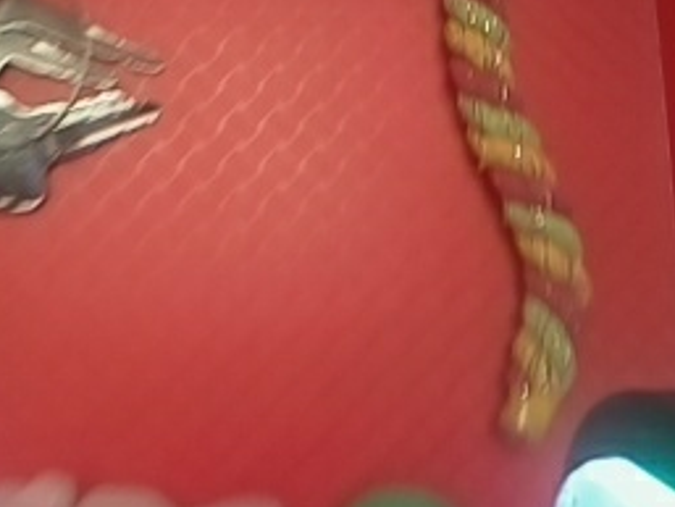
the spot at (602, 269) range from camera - 27.1cm
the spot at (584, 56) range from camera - 27.4cm
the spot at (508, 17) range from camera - 27.1cm
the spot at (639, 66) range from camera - 27.7cm
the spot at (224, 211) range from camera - 25.4cm
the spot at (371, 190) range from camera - 26.1cm
